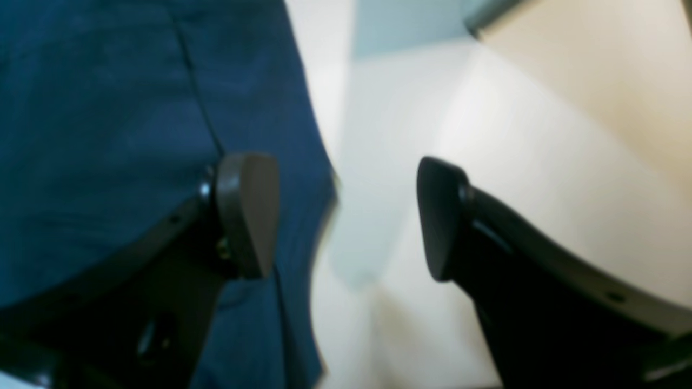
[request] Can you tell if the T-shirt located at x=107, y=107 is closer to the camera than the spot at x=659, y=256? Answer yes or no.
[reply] Yes
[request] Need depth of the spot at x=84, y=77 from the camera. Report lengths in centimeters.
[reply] 18.9 cm
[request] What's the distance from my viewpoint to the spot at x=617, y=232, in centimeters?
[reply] 39.6 cm
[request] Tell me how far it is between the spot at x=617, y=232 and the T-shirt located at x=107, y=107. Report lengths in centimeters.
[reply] 57.1 cm
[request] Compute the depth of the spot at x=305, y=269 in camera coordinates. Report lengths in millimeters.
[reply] 232 mm
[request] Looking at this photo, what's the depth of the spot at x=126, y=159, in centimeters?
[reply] 19.3 cm
